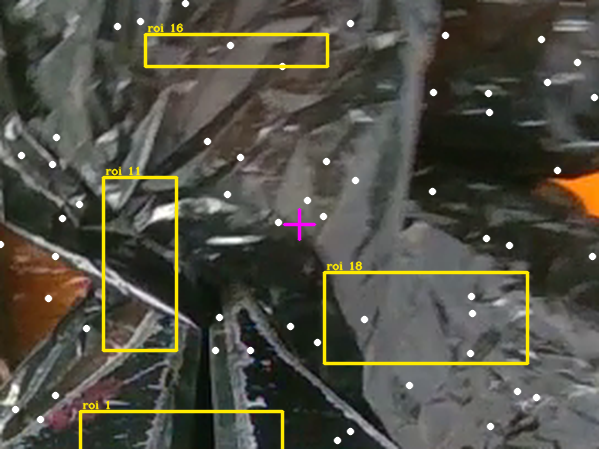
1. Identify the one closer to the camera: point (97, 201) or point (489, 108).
point (97, 201)
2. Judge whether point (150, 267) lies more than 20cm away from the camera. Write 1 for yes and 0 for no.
0
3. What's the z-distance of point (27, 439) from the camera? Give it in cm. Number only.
7.9
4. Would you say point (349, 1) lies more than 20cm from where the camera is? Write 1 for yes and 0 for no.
0
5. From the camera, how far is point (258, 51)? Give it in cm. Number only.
10.3
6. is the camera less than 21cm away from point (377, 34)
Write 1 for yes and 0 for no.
1
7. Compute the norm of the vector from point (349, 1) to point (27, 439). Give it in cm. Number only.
5.7
